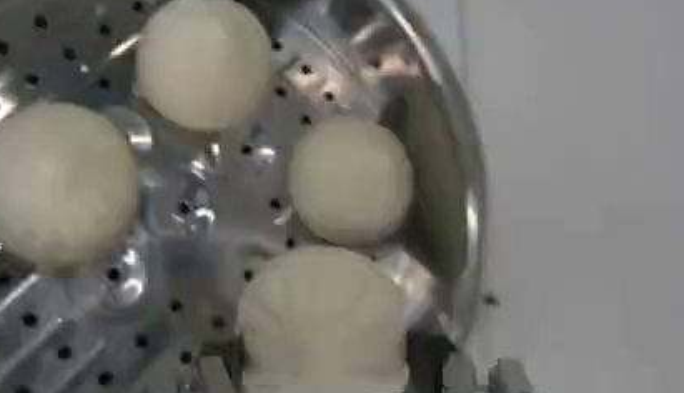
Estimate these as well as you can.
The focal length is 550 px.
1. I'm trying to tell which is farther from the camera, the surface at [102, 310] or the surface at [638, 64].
The surface at [638, 64]
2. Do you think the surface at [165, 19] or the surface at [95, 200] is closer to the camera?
The surface at [95, 200]
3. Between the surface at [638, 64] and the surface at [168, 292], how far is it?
44.8 centimetres
